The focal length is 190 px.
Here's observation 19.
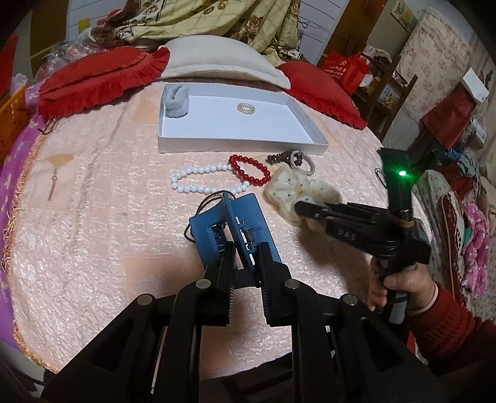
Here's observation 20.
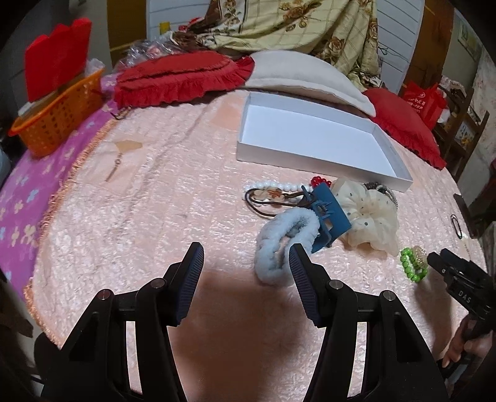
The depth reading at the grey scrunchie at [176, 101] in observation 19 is 298mm.
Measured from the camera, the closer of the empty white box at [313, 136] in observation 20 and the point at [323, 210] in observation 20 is the point at [323, 210] in observation 20.
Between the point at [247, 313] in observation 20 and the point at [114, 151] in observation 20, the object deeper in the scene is the point at [114, 151] in observation 20.
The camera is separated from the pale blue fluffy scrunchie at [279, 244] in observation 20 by 160mm.
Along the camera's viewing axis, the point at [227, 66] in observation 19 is 418mm out.
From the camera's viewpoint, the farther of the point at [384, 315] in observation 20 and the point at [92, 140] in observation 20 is the point at [92, 140] in observation 20.
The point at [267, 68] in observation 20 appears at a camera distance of 407mm.
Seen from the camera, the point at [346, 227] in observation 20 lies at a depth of 169mm.
